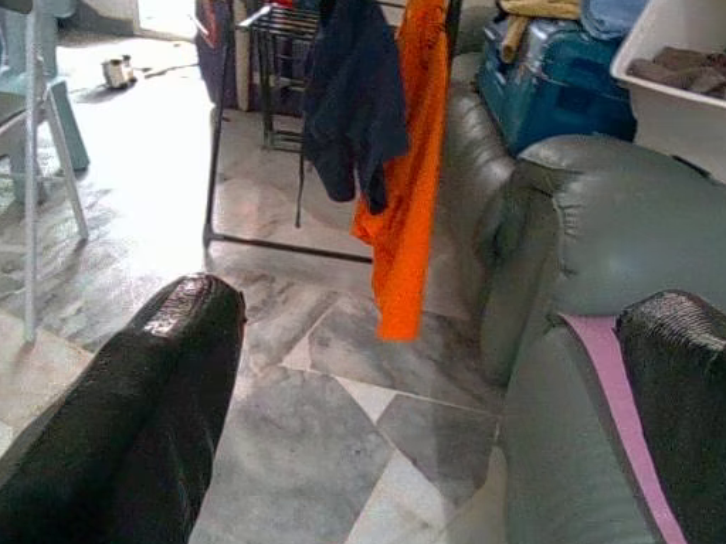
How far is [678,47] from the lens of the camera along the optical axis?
3.109ft

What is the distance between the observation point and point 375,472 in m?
1.005

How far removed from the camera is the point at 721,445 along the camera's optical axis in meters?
0.071

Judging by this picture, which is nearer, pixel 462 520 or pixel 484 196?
pixel 462 520

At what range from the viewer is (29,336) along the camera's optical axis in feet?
3.852

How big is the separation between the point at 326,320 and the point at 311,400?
0.255 meters

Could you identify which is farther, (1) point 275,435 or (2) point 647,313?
(1) point 275,435

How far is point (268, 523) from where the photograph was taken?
2.962ft

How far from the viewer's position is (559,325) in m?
0.751

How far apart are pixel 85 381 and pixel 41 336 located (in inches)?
50.74

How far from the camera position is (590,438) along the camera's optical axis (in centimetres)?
61.5

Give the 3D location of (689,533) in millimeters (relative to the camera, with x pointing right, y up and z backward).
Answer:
(47, -37, -80)

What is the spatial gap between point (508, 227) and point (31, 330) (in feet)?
3.161

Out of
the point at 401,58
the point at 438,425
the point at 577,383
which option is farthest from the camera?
the point at 438,425

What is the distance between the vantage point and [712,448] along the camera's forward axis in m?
0.073

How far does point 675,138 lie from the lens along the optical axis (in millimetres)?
926

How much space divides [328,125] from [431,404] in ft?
1.902

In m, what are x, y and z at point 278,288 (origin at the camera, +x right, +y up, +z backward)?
(-0.207, -0.042, -1.428)

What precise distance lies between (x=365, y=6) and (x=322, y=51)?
0.094 meters

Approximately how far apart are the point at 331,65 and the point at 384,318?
0.454 meters

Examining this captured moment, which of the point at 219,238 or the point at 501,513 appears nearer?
the point at 501,513

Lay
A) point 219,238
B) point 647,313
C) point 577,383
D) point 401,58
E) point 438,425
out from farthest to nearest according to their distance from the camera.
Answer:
1. point 219,238
2. point 438,425
3. point 401,58
4. point 577,383
5. point 647,313

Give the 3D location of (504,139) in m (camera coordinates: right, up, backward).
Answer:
(0.308, 0.288, -1.257)
